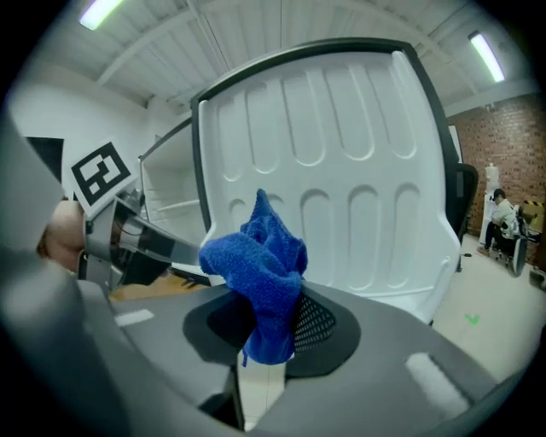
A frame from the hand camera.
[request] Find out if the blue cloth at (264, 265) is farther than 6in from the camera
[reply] no
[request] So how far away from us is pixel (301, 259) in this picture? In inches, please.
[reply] approx. 3.8in
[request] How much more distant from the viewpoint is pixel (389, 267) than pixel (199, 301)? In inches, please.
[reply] approx. 3.2in
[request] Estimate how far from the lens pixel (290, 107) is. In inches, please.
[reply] approx. 5.6in
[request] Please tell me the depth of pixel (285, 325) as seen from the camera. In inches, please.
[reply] approx. 3.1in
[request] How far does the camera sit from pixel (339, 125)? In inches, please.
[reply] approx. 5.1in
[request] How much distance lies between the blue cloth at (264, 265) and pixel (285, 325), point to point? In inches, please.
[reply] approx. 2.0in
